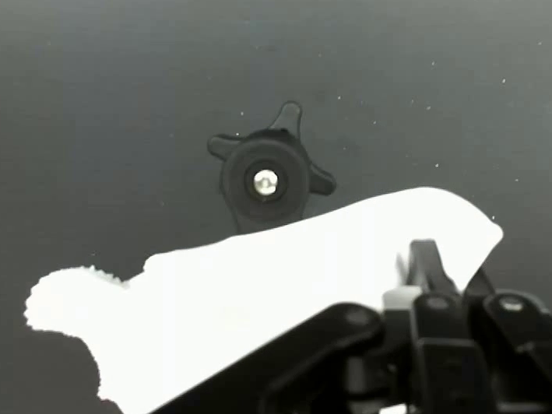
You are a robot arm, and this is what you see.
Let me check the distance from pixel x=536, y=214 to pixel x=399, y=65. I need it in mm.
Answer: about 145 mm
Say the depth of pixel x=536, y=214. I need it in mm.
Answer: about 392 mm
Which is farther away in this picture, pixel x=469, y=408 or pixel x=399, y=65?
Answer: pixel x=399, y=65
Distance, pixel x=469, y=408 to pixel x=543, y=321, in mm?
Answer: about 44 mm
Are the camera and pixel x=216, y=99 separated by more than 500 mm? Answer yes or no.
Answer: no
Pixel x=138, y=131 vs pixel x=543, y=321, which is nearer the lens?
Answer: pixel x=543, y=321
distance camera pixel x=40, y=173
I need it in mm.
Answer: about 401 mm
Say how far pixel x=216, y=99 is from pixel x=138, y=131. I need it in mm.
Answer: about 56 mm
